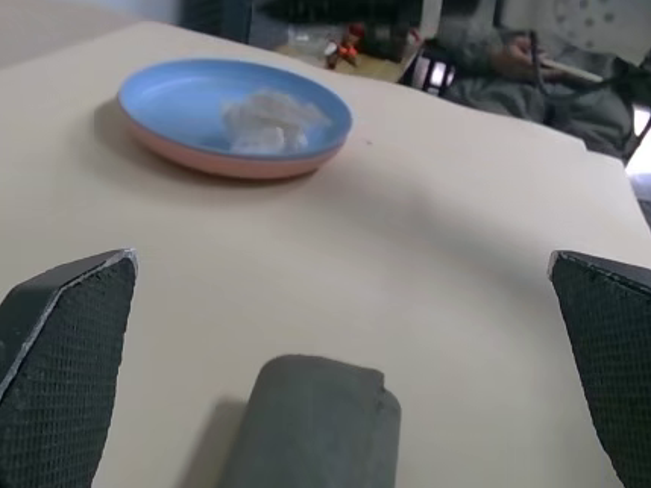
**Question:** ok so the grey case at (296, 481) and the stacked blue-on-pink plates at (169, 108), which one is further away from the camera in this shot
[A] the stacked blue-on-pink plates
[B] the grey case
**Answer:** A

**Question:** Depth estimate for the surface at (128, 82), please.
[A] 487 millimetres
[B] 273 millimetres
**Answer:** A

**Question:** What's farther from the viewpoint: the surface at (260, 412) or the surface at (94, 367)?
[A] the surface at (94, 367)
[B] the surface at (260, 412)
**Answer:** B

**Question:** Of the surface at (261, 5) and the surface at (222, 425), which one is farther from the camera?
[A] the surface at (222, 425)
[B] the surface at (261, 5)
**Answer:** B

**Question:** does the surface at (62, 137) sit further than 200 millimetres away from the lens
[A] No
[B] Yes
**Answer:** B

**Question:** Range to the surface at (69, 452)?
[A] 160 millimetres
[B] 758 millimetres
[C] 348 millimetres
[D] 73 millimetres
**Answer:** D

